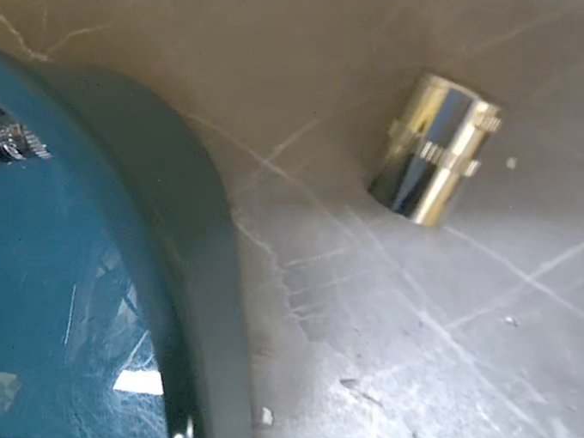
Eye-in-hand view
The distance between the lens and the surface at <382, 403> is 153 mm.
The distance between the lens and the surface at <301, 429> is 159 mm.
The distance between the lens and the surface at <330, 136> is 136 mm.
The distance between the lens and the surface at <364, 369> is 152 mm.
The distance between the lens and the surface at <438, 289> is 143 mm.
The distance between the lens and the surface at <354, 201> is 139 mm.
